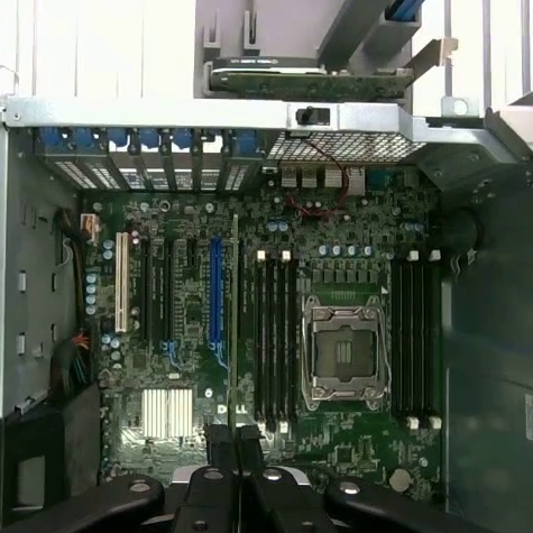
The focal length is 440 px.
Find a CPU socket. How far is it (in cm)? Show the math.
Pixel: (345, 367)
Endpoints: (344, 306), (344, 400)
Size in pixels = 400 - 306 = 94 px
Physical size ≈ 8.3 cm
Depth = focal length * physical size / size in pixels = 440 * 8.3 / 94 = 38.9 cm
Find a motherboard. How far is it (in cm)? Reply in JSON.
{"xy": [273, 308], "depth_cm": 39.4}
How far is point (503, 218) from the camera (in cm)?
31.9
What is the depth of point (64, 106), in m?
0.24
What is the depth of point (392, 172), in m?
0.39
